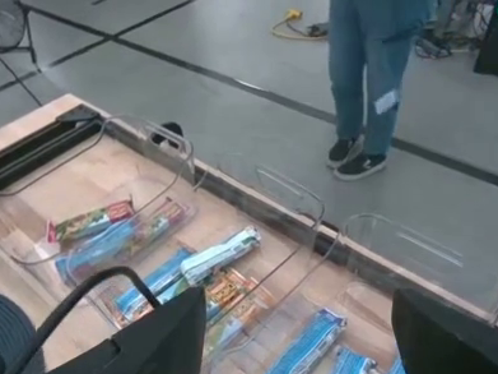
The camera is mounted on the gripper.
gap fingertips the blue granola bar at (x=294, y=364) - 35 centimeters.
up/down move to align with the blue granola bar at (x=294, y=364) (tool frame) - Down 23 centimeters.
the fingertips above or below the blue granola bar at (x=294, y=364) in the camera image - Above.
